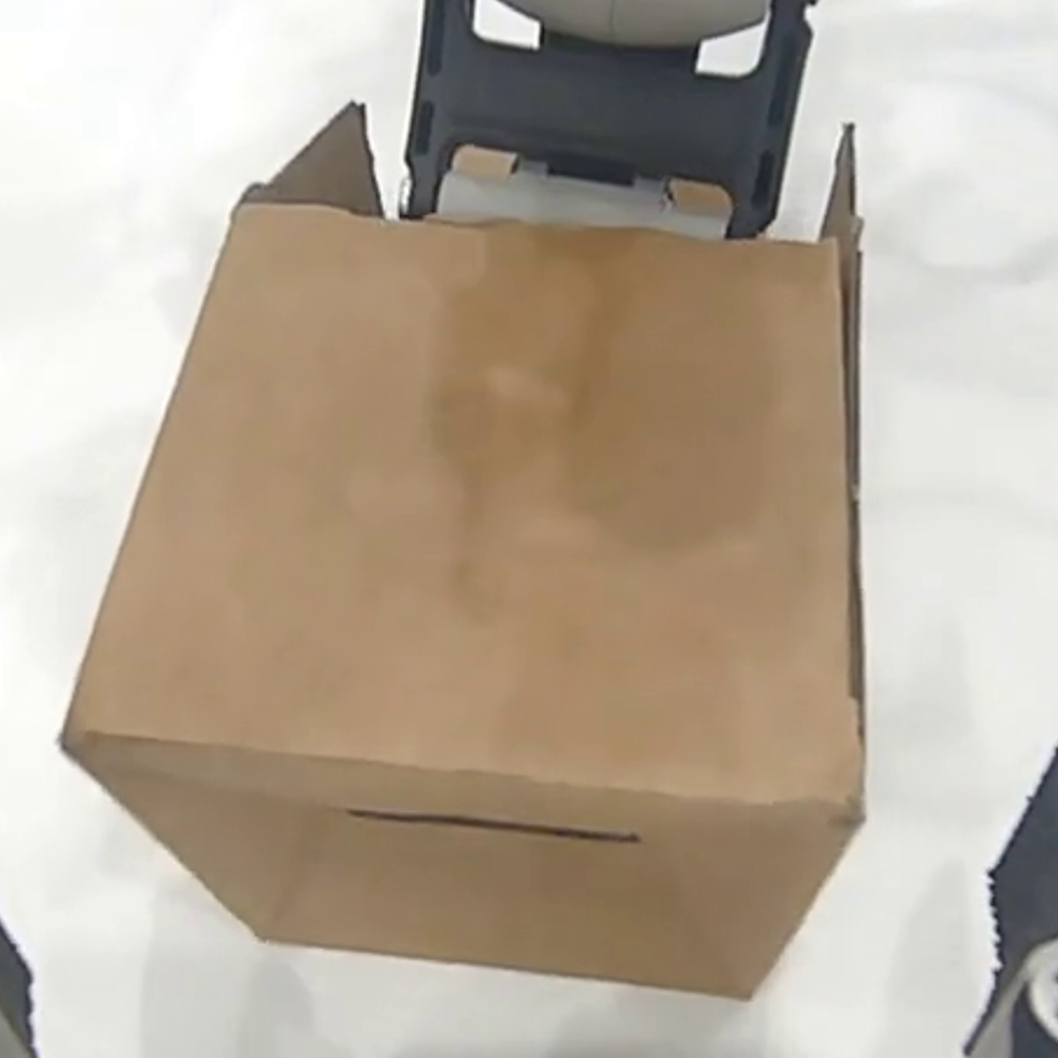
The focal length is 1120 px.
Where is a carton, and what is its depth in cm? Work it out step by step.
Pixel: (500, 512)
Opposite edges: (129, 518), (860, 580)
Size in pixels = sqrt((860 - 129)^2 + (580 - 518)^2) = 734 px
Physical size: about 7.8 cm
Distance from the camera = focal length * physical size / size in pixels = 1120 * 7.8 / 734 = 11.9 cm
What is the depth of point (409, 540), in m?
0.12
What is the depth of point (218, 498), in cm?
12.2
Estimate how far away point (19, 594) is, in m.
0.22
